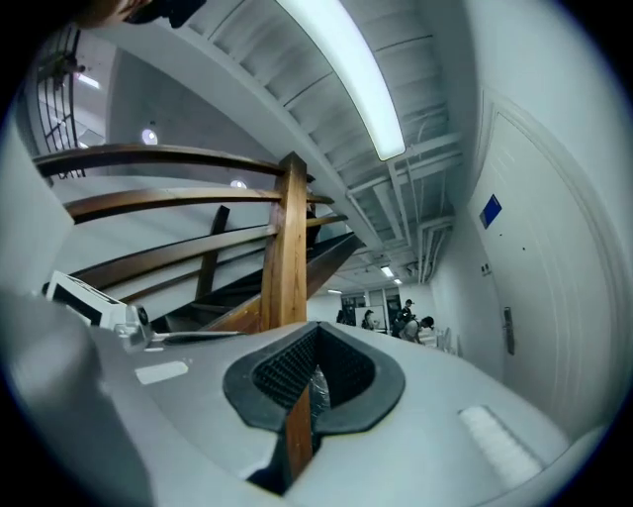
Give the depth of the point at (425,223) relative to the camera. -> I'd estimate 160 centimeters.
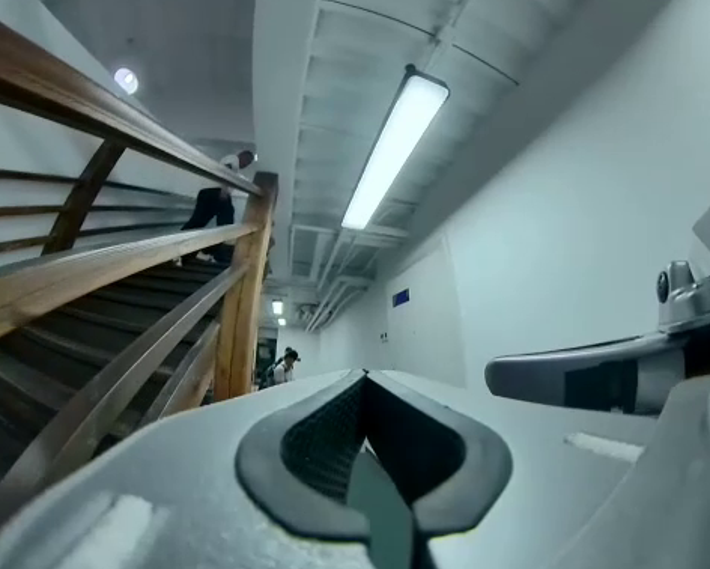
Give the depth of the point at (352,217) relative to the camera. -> I'd estimate 155 centimeters.
